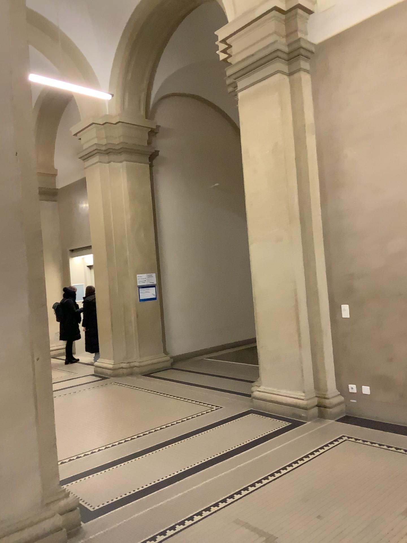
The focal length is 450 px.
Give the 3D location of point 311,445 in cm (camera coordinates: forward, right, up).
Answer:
(416, 101, -166)

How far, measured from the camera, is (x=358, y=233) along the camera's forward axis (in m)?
4.87

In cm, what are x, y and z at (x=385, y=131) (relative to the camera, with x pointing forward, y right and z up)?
(463, 188, 138)

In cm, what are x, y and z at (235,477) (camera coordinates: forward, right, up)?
(364, 26, -171)

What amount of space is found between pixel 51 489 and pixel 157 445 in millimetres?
1595

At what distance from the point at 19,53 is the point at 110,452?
139 inches

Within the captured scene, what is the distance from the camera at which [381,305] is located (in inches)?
185

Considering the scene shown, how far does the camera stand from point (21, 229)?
9.66ft

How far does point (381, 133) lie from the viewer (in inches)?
184

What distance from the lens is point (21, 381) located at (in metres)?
2.87

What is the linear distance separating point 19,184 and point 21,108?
1.85 ft

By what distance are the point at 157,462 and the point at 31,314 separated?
194cm

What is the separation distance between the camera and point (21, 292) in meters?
2.90

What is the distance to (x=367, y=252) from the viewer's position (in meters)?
4.81

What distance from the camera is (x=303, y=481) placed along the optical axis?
3.48 meters

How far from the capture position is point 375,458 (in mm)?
3809

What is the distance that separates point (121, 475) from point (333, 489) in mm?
1741
